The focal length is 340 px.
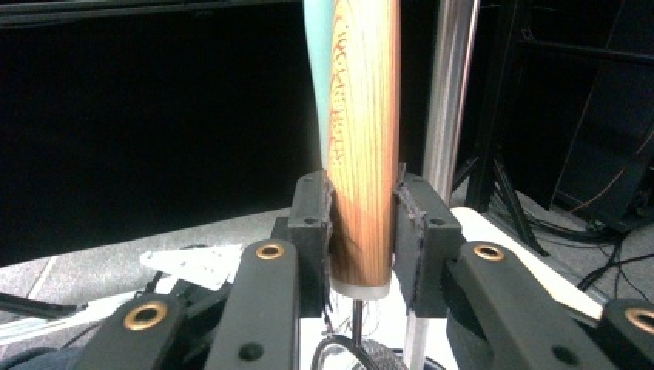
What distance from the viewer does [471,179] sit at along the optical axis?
156.5cm

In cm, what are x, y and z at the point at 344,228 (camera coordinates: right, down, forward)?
(0.6, 1.4, 10.5)

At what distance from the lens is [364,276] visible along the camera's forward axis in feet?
0.339

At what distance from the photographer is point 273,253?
7.5 cm

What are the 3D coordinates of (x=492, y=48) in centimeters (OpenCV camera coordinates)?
(63.3, -51.8, 126.8)

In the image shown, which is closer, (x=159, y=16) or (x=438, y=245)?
(x=438, y=245)

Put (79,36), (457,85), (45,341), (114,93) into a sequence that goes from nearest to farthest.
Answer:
(457,85)
(79,36)
(114,93)
(45,341)

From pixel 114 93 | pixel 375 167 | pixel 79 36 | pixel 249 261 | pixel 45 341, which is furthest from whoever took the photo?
pixel 45 341

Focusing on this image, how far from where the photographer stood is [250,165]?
4.212ft

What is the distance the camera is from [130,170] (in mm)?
1153

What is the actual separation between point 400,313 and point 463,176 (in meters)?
1.220

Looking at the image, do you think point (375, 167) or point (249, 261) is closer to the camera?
point (249, 261)

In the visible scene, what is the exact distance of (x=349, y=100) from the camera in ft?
0.331

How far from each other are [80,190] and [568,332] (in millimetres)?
1392

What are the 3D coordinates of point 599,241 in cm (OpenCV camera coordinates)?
(114.6, 23.8, 139.7)

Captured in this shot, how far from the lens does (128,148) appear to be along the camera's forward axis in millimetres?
1114

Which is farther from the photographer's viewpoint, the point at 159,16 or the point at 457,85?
the point at 159,16

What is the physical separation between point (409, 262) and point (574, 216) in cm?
176.2

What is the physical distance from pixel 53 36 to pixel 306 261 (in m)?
1.168

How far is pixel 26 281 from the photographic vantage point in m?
1.390

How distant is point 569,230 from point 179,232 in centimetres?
172.7

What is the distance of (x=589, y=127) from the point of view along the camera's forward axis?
4.255 feet

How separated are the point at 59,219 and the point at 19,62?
0.534m
